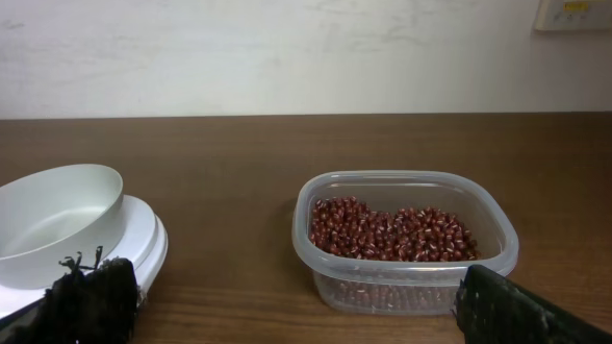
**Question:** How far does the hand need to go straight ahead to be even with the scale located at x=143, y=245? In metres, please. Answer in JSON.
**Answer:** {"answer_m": 0.163}

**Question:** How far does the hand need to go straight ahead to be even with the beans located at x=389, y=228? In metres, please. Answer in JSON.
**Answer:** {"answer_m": 0.164}

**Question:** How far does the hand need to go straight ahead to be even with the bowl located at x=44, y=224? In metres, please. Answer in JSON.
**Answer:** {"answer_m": 0.184}

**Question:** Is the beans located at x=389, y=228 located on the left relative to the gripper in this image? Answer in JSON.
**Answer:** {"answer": false}

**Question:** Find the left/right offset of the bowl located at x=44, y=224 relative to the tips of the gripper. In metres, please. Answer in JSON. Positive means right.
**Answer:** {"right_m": -0.242}

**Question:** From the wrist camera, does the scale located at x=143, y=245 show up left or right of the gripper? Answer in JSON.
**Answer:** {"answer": "left"}

